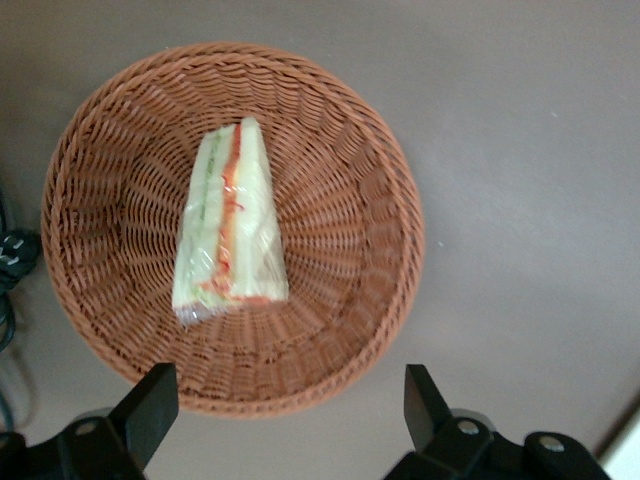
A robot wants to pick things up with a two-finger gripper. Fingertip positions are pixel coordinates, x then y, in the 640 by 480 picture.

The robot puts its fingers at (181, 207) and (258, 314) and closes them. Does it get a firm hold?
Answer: No

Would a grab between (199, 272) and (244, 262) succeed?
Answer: No

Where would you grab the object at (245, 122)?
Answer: [[157, 259], [286, 265]]

